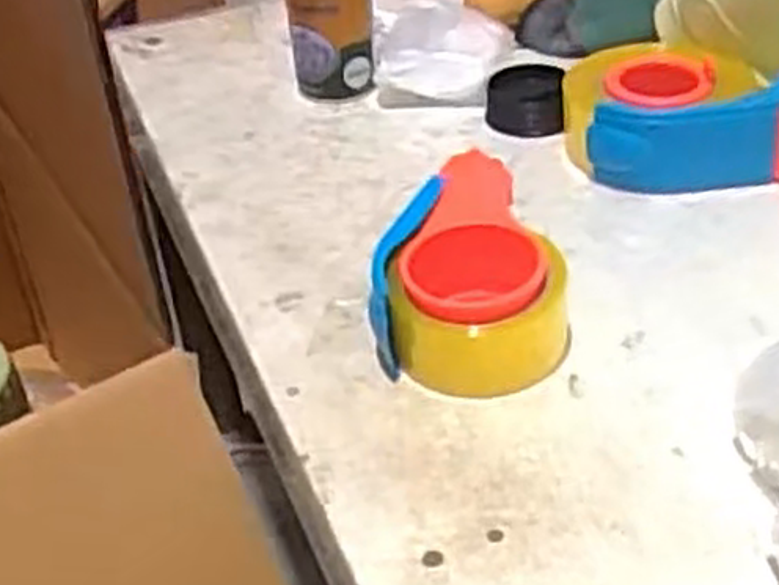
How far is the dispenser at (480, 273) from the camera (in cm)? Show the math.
Endpoints: (471, 148), (471, 399)
True span ≈ 14.5 cm
Span in the image = 399 - 148 = 251 px
Focal length ≈ 1180 px
Distance from the camera = focal length * true span / span in the image = 1180 * 14.5 / 251 = 68.2 cm
